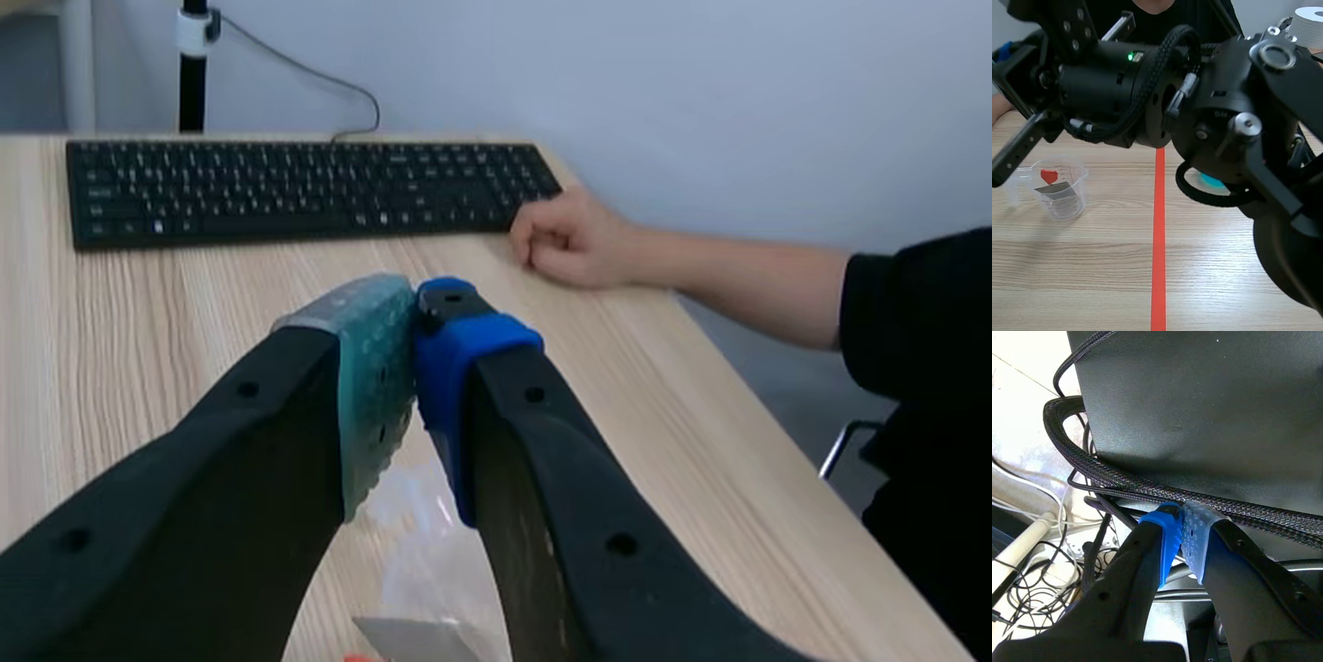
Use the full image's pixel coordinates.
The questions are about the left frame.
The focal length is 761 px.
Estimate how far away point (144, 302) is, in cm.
49.7
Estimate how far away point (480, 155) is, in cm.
71.2
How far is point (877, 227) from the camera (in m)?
0.756
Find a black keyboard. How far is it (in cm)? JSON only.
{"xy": [302, 186], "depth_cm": 60.9}
